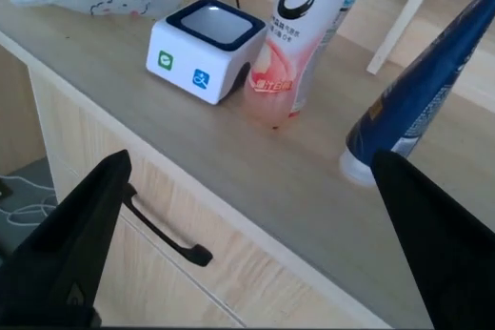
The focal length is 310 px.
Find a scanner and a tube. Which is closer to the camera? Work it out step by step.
Scanner: at (202, 48), depth ≈ 30.2 cm
Tube: at (431, 91), depth ≈ 22.2 cm
Depths: 22.2 < 30.2
Closer to the camera: tube
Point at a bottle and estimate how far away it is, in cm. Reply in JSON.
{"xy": [293, 52], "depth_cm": 26.8}
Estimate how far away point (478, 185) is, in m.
0.366
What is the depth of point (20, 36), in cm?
35.7
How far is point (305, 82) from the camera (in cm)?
29.6
